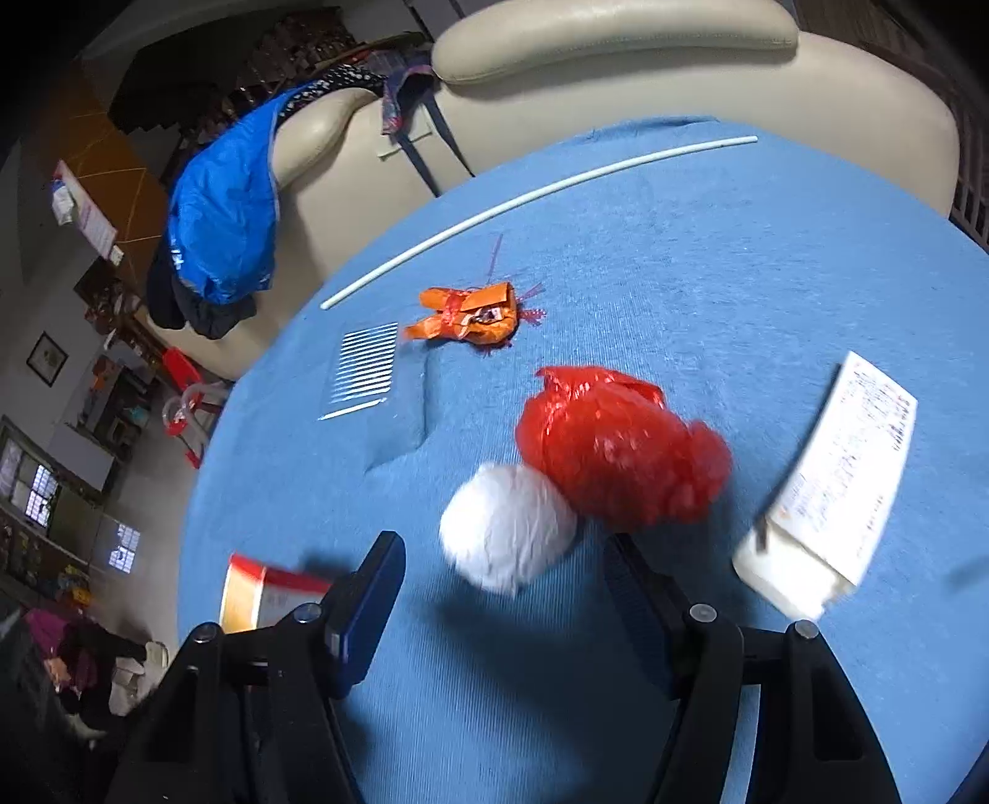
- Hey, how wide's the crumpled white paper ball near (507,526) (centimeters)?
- 4.4 cm.
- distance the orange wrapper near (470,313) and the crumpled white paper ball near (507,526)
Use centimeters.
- 14.8 cm.
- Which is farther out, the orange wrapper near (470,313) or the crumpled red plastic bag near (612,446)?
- The orange wrapper.
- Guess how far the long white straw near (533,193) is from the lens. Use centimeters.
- 33.1 cm.
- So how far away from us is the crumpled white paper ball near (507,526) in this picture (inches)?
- 4.6 in.
